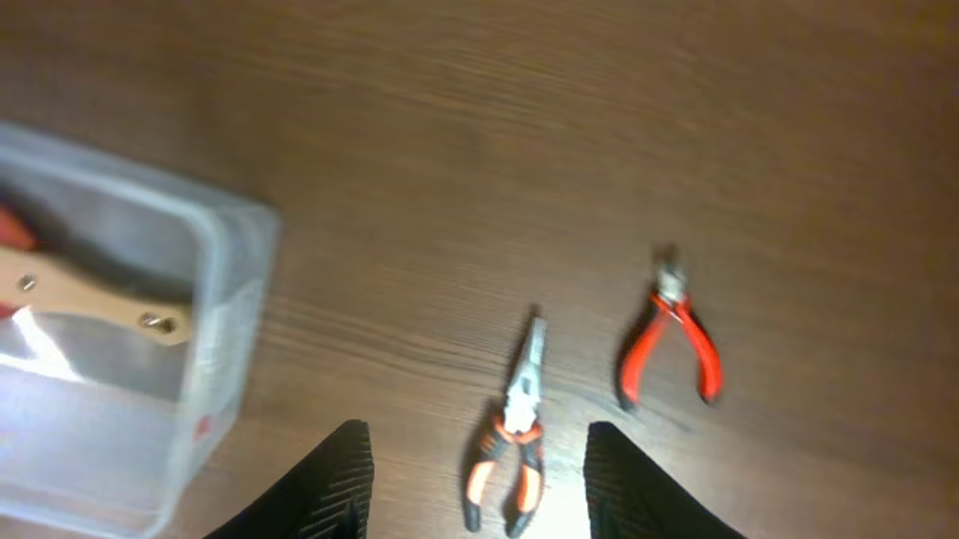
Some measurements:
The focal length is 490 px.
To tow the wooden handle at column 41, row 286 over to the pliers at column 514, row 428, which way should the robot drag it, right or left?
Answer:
Right.
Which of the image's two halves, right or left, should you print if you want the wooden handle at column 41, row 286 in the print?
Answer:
Left.
